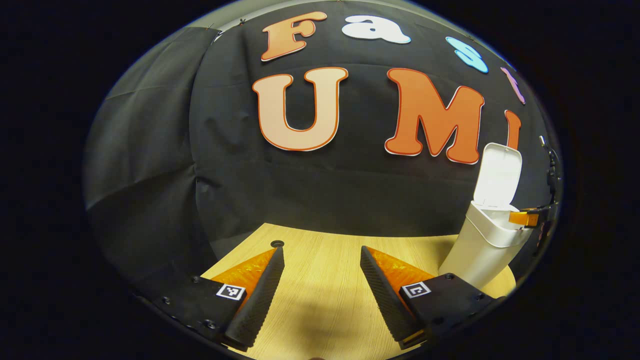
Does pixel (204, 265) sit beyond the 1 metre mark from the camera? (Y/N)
N
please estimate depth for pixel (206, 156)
0.468 metres
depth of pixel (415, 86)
0.303 metres
